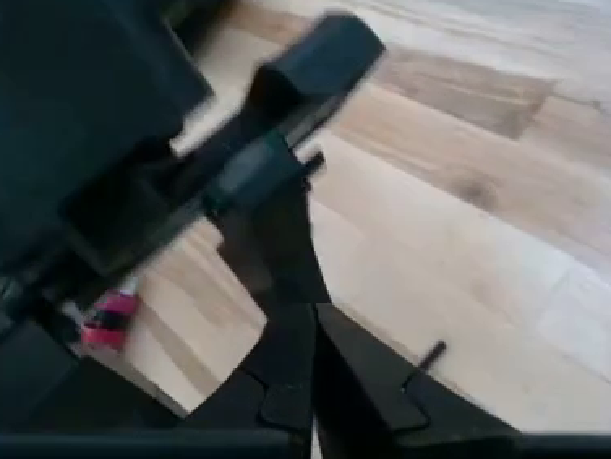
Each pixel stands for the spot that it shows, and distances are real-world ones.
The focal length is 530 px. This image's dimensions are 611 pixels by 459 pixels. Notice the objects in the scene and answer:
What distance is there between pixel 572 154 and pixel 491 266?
0.240ft

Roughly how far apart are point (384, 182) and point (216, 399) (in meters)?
0.282

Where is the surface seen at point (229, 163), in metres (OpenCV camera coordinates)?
(-0.021, -0.018, 0.139)

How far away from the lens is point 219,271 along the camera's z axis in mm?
371

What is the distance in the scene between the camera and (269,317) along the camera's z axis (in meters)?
0.158

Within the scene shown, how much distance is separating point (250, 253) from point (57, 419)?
0.061 metres

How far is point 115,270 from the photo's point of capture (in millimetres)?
132

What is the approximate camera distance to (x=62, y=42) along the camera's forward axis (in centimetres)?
7.3

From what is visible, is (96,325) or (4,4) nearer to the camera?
(4,4)

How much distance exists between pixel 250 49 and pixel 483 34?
181mm

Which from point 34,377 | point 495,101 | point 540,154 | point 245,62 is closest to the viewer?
point 34,377

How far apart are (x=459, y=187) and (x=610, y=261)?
85mm

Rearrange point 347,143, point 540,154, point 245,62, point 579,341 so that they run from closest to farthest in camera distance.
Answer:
point 579,341 → point 540,154 → point 347,143 → point 245,62

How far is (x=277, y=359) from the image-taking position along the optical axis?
77 mm

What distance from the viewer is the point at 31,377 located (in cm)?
11.6

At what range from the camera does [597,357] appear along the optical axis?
0.848ft

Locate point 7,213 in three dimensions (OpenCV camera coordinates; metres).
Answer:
(-0.042, -0.002, 0.071)

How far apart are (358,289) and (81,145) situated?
10.21 inches

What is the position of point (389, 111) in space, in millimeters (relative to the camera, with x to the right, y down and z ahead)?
(54, -77, 350)

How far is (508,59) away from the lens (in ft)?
1.066

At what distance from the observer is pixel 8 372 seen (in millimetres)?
115

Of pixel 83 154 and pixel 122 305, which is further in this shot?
pixel 122 305

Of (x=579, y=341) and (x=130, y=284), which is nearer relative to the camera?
(x=579, y=341)
